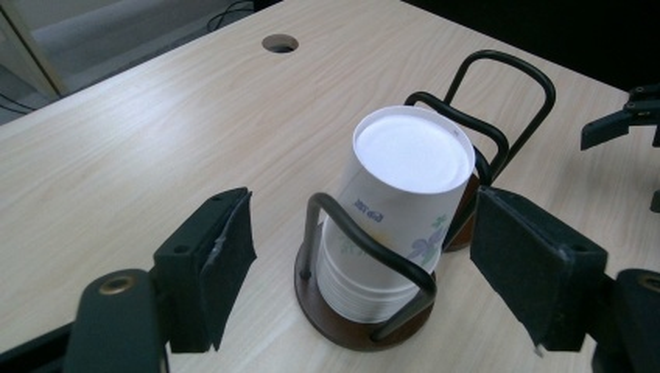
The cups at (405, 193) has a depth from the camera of 5 inches.
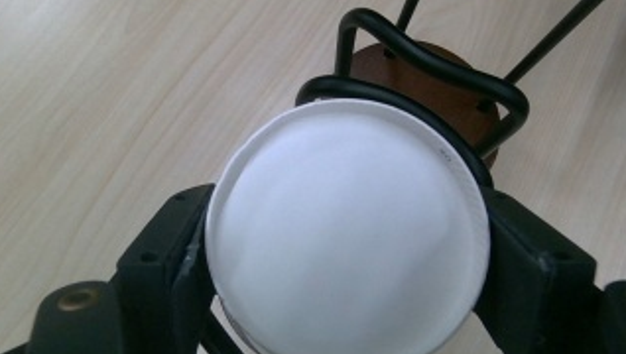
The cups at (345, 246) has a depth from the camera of 3 inches.
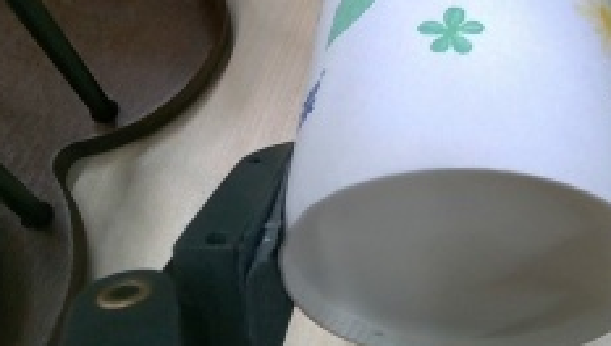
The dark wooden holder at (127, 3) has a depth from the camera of 8 inches.
